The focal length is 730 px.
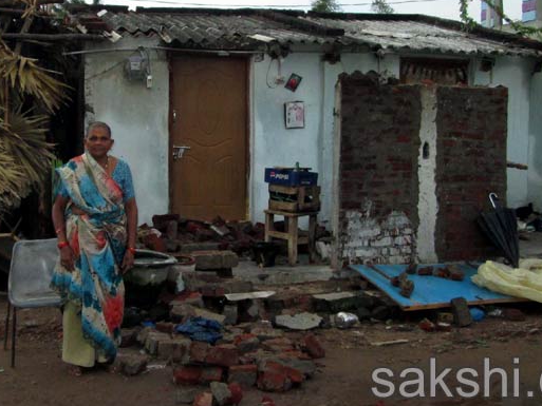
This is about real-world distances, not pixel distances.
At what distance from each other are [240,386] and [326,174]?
208 inches

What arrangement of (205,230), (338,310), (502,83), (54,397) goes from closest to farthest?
(54,397) → (338,310) → (205,230) → (502,83)

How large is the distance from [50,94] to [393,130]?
352 centimetres

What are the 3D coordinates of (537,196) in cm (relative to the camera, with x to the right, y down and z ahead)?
(392, -11, 1117)

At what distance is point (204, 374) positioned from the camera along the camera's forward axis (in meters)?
4.61

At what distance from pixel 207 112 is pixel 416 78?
304 centimetres

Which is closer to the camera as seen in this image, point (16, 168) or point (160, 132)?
point (16, 168)

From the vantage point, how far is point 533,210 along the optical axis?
11.0 metres

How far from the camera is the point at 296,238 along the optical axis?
275 inches

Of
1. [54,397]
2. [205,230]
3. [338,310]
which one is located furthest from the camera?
[205,230]

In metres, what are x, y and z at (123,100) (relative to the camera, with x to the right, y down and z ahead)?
(-1.74, -1.20, 8.46)

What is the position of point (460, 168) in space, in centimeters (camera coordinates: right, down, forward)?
(181, -34, 718)

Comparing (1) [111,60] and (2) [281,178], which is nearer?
(2) [281,178]

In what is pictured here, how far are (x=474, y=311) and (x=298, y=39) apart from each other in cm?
405

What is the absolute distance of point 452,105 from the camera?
710 cm

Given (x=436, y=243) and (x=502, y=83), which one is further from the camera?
(x=502, y=83)

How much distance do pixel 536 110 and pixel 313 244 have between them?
553 cm

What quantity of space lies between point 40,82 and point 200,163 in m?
2.31

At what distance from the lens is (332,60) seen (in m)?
9.32

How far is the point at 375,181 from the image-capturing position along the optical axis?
682cm

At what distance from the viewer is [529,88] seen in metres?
11.0

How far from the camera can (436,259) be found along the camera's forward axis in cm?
717

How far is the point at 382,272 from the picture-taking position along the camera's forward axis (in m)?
6.72
